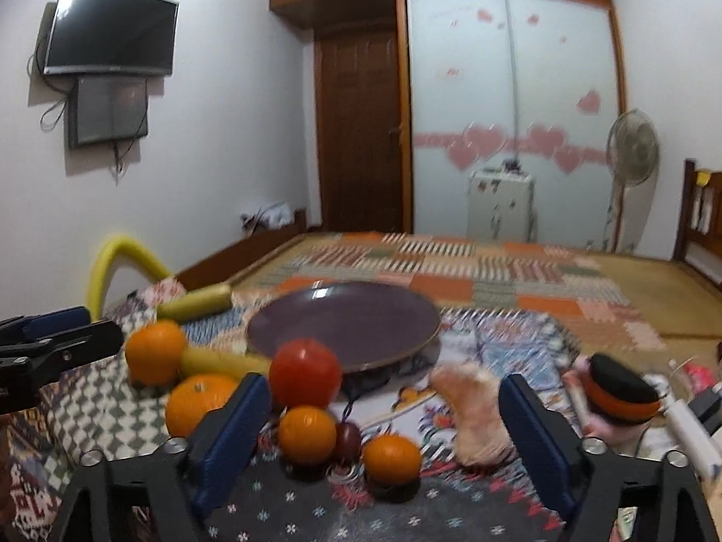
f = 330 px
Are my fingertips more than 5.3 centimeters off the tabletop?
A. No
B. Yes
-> B. Yes
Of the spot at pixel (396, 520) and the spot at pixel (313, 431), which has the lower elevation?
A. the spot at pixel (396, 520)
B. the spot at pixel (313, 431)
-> A. the spot at pixel (396, 520)
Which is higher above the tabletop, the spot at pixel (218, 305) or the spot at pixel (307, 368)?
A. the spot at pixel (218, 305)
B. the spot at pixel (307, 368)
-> B. the spot at pixel (307, 368)
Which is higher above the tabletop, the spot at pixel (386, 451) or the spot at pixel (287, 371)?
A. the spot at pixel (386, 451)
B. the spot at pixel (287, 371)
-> B. the spot at pixel (287, 371)
